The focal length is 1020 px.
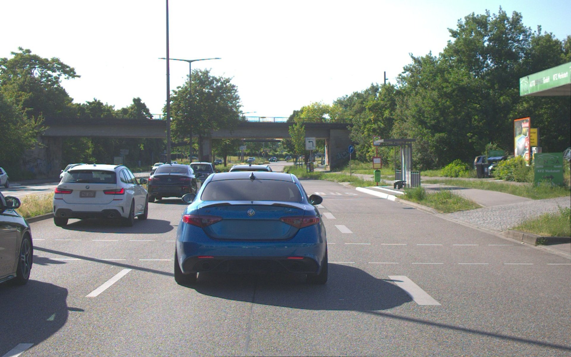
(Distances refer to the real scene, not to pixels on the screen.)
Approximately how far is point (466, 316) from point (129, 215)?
43.9 ft

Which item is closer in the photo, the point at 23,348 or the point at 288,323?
the point at 23,348

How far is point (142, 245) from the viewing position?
18.8m

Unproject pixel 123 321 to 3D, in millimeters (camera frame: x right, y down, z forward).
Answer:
(-1571, 1425, 10001)

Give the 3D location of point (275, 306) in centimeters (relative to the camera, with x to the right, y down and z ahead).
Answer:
(-9, 141, 1095)

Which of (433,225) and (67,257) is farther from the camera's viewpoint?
(433,225)

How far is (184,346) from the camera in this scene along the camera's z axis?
335 inches

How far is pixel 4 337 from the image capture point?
29.9ft

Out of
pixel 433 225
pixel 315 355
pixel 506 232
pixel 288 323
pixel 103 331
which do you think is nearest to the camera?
pixel 315 355

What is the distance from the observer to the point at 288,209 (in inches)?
457

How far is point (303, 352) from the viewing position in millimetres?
8376

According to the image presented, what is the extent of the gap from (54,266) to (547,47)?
69624 mm

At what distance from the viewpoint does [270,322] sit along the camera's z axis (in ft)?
32.6

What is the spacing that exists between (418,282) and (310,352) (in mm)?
5309

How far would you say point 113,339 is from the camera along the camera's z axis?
29.2 ft

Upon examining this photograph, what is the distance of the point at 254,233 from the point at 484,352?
3675mm

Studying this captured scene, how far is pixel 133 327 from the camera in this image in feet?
31.3

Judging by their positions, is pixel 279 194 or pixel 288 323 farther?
pixel 279 194

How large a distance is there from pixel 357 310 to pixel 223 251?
163cm

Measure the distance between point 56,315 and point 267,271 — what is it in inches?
94.7

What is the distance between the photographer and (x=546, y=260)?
16824mm

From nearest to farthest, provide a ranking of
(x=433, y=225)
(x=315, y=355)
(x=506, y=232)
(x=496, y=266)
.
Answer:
(x=315, y=355)
(x=496, y=266)
(x=506, y=232)
(x=433, y=225)

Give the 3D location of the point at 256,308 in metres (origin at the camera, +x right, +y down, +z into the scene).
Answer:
(-0.29, 1.42, 10.88)
